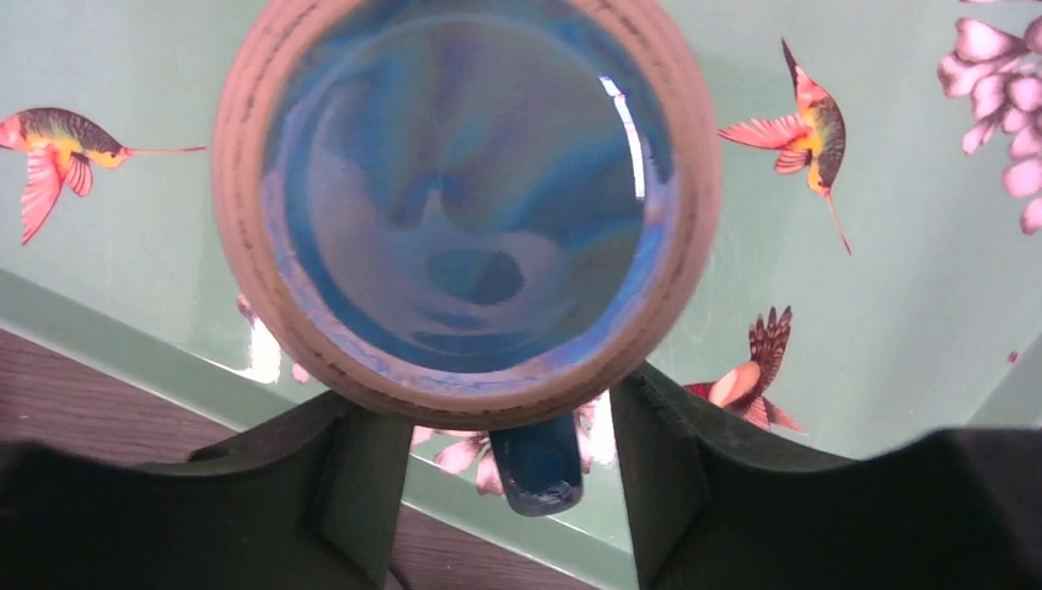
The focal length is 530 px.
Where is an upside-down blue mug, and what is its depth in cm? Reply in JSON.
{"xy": [465, 198], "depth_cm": 8.1}
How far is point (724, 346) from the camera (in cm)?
21.5
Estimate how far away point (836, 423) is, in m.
0.23
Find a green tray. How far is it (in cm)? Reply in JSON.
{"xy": [935, 309], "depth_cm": 21.7}
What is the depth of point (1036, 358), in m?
0.22
